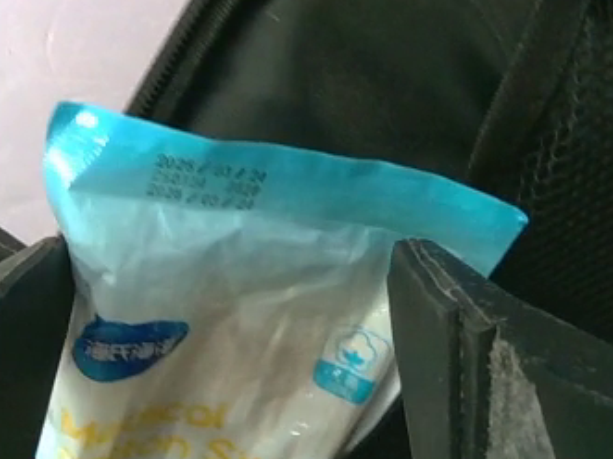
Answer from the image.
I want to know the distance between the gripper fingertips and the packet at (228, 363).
2.8 centimeters.
